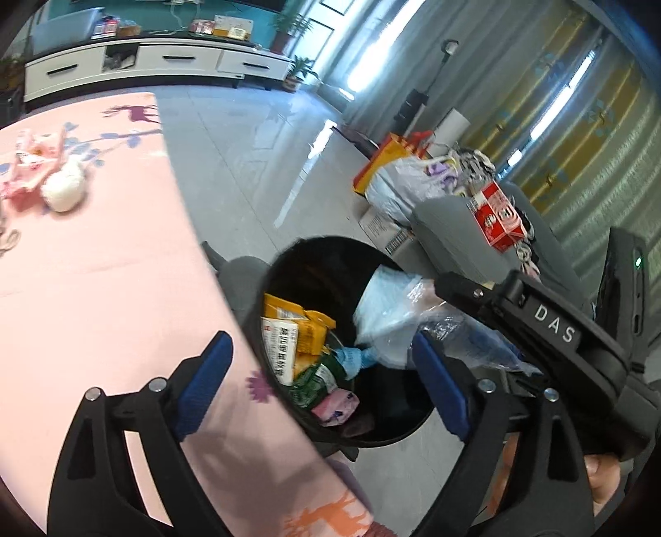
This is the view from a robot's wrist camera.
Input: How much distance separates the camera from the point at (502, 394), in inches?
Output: 2.4 inches
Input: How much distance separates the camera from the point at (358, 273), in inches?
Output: 12.9 inches
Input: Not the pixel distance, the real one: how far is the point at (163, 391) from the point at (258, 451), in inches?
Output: 4.3 inches
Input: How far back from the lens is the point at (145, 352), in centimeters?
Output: 13.6 centimeters
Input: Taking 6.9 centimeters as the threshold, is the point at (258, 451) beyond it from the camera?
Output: Yes
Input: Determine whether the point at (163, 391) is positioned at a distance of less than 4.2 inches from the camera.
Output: Yes
